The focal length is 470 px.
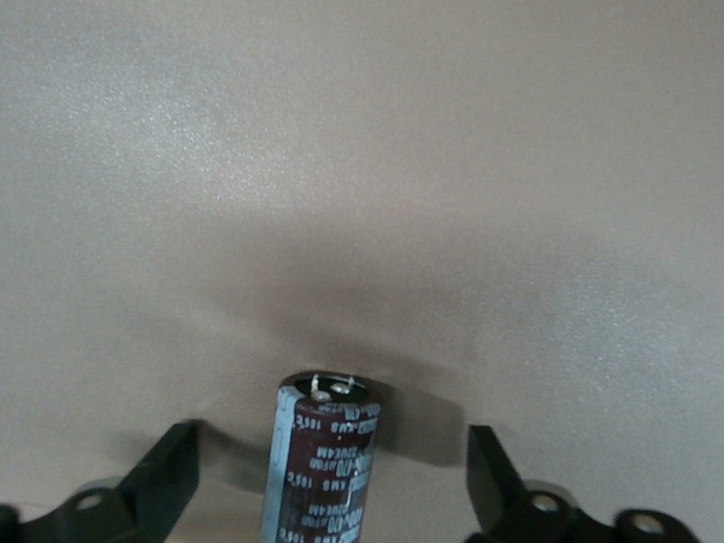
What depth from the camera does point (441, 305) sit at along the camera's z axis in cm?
14.6

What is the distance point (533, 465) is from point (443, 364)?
0.047 meters

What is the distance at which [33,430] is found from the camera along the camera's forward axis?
14.4 cm

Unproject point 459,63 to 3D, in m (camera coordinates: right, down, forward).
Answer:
(0.029, -0.062, 0.138)

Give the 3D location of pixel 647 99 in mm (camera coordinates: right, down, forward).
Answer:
(88, -53, 142)

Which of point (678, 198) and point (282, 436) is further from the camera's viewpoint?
point (678, 198)

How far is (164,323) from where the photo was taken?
143mm

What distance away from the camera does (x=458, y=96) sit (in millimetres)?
139

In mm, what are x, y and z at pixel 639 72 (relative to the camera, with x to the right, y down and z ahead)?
(84, -60, 141)

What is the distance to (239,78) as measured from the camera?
0.136 metres

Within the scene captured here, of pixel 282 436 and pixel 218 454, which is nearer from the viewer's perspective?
pixel 282 436

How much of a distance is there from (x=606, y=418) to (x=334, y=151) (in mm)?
124

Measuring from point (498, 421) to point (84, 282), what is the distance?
0.448 feet

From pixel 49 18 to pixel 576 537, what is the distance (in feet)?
0.618

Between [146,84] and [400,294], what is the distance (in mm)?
97

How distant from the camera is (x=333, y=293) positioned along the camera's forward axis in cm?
14.4

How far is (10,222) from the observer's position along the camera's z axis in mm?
137

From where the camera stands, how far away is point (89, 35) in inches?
5.20

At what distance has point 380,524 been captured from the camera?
15.4cm

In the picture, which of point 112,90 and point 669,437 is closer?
point 112,90

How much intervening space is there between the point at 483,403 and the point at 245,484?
8.2cm
